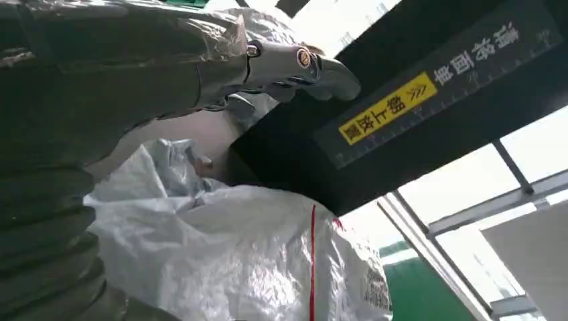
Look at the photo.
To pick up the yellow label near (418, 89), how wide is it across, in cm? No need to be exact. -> 2 centimeters, roughly.
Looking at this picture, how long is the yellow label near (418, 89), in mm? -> Around 85 millimeters long.
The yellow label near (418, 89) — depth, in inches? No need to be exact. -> 9 inches, roughly.
